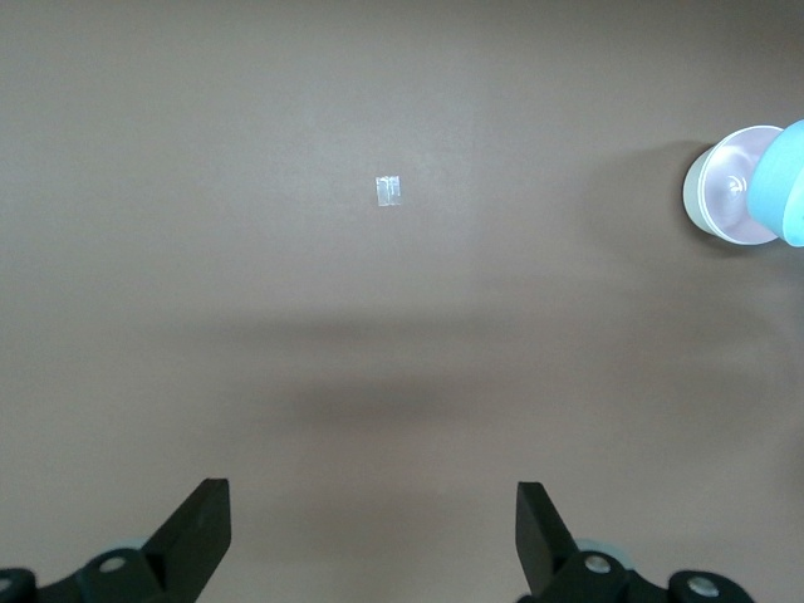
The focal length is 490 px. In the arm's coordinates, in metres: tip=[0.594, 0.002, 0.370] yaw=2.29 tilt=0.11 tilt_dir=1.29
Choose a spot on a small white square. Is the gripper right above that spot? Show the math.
Small white square: pixel (390, 195)
Spot straight below the gripper: (376, 303)
Gap right in the picture ≈ 0.018 m
Gap up in the picture ≈ 0.115 m
Picture right, in the arm's axes = (cos(yaw), sin(yaw)) = (cos(2.29), sin(2.29)) = (-0.659, 0.752)
Picture up, in the arm's axes = (-sin(yaw), cos(yaw)) = (-0.752, -0.659)
Move = gap right · picture right + gap up · picture up = 0.018 · (-0.659, 0.752) + 0.115 · (-0.752, -0.659) = (-0.098, -0.062) m
New position = tip + move = (0.594, 0.002) + (-0.098, -0.062) = (0.496, -0.060) m
Length of the move = √((-0.098)² + (-0.062)²) = 0.116 m
Lined up (within 0.02 m)? 0.116 ≥ 0.02, so no
